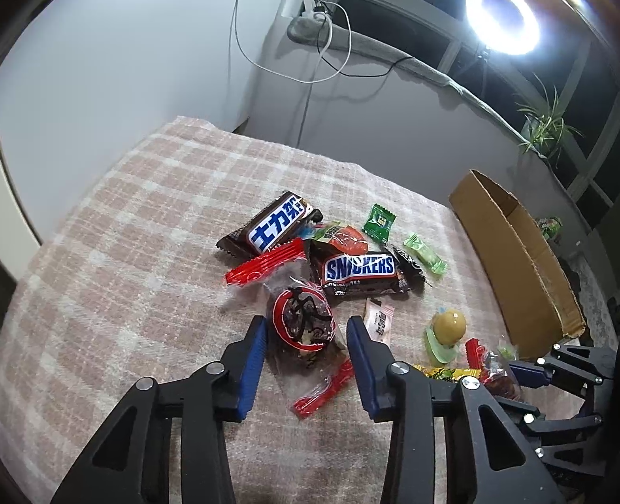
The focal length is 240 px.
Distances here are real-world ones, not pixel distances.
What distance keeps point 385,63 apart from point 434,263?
1.767 ft

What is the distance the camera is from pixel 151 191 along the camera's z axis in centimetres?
16.1

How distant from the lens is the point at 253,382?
0.081 meters

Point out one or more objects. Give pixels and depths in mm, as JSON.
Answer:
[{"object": "similar packet", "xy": [302, 319], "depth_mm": 112}, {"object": "Snickers", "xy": [360, 268], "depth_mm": 153}, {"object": "bench", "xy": [115, 234], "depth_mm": 128}]

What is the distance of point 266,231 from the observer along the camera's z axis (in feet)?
0.488

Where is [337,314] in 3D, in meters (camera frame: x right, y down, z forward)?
(0.017, 0.039, 0.146)

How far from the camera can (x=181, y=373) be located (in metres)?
0.095

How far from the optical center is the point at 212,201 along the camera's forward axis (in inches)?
6.87

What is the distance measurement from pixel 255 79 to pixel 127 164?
479 millimetres

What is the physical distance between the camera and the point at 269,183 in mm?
207

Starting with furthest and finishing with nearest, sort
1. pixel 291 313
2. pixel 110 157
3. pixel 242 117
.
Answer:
pixel 242 117, pixel 110 157, pixel 291 313

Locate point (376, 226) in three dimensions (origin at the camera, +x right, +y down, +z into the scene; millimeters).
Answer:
(58, -22, 205)

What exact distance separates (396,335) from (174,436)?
0.143 meters

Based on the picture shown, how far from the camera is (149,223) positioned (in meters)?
0.143

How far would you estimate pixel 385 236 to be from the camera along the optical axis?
20.2 cm

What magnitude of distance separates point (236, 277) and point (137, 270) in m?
0.068

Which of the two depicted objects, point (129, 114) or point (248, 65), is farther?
point (248, 65)
